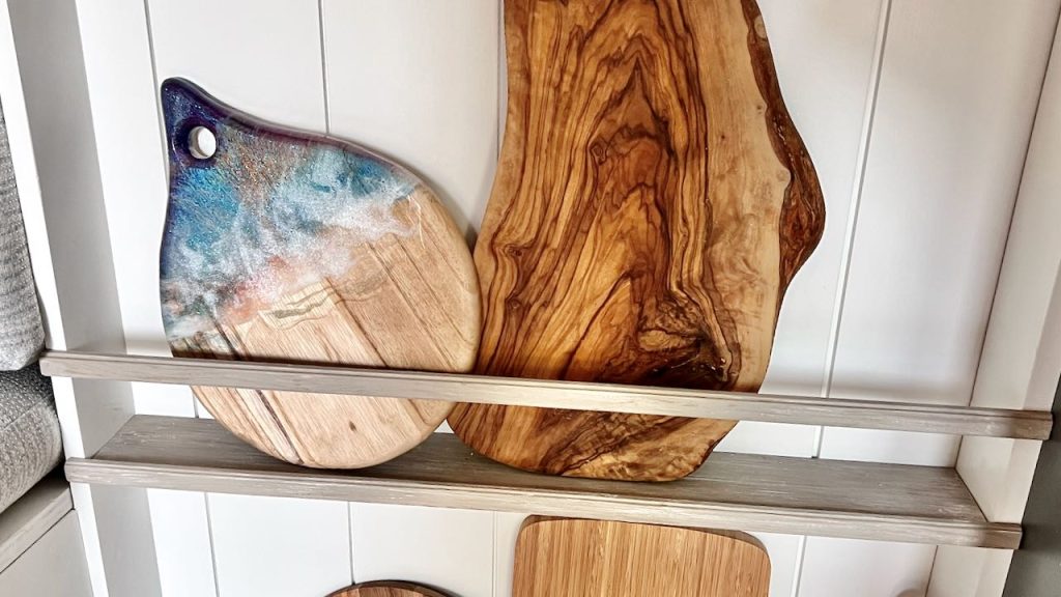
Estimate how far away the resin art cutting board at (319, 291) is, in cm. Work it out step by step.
Edge pixels: (314, 131), (314, 467)
Actual size ≈ 29.7 cm
Size in pixels = 467 − 131 = 336 px
Focal length ≈ 770 px
Depth = focal length × actual size ÷ size in pixels = 770 × 29.7 ÷ 336 = 68.1 cm
